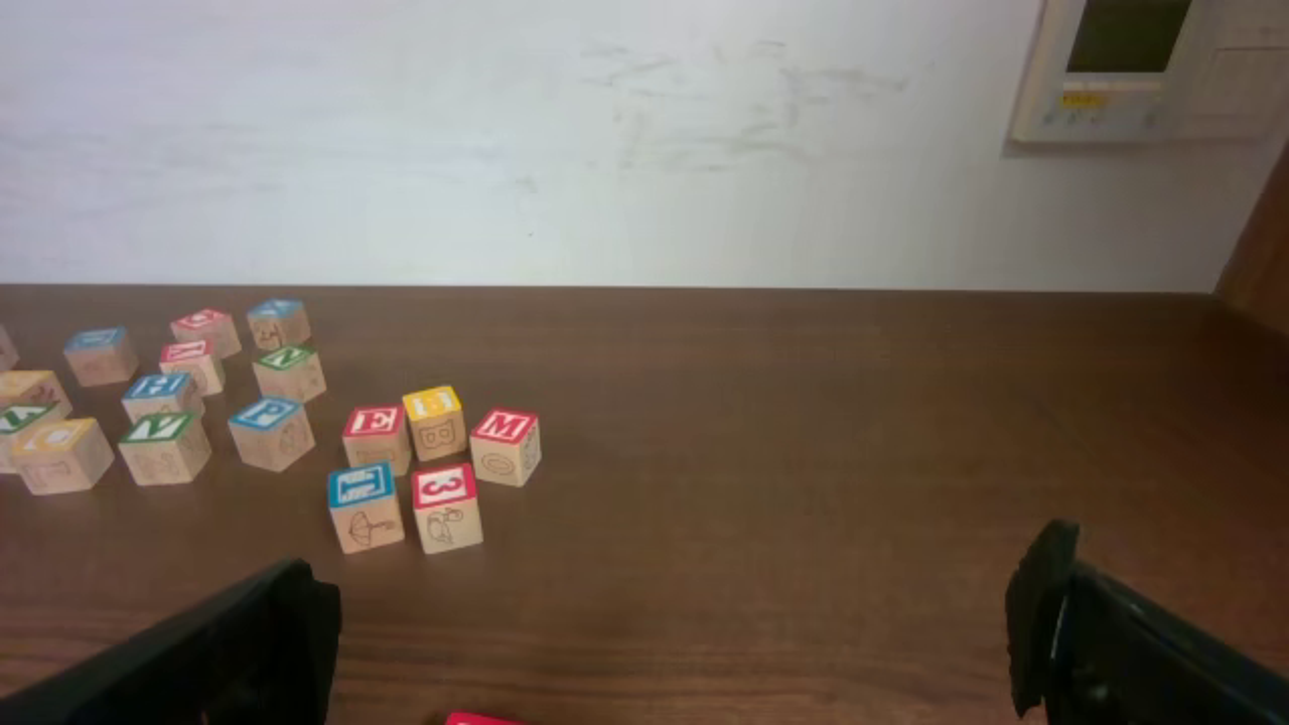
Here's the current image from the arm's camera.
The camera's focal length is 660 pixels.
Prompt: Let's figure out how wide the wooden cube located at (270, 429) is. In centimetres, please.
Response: 4cm.

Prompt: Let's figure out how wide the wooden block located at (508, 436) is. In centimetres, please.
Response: 4cm.

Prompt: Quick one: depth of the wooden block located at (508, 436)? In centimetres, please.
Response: 37cm.

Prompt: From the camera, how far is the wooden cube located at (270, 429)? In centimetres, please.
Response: 37cm.

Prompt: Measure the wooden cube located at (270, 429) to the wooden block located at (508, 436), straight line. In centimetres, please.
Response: 14cm.

